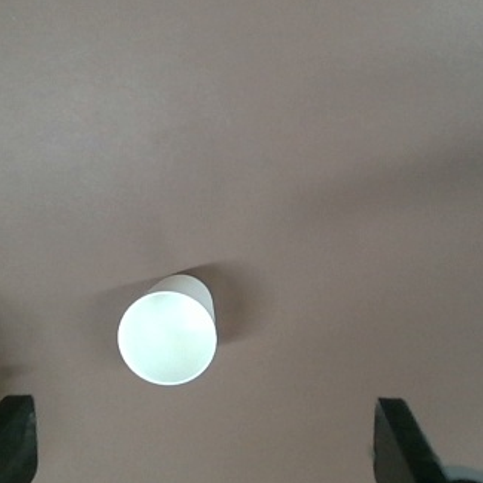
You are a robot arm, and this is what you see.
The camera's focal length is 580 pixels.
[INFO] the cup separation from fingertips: 0.286 m
